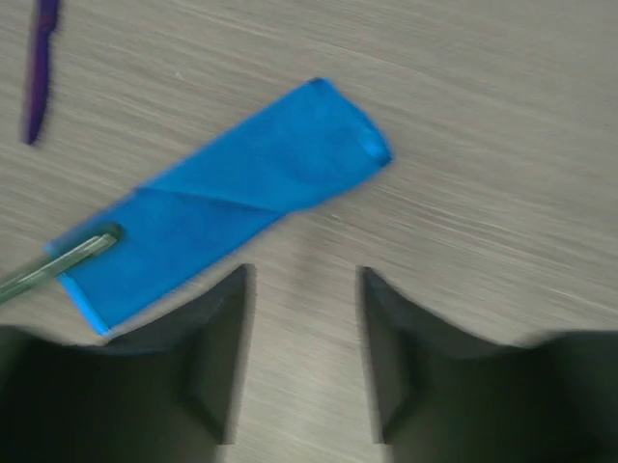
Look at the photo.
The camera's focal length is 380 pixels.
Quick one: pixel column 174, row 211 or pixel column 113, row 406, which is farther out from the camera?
pixel column 174, row 211
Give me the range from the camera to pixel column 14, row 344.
3.5 centimetres
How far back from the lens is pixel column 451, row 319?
28.6 centimetres
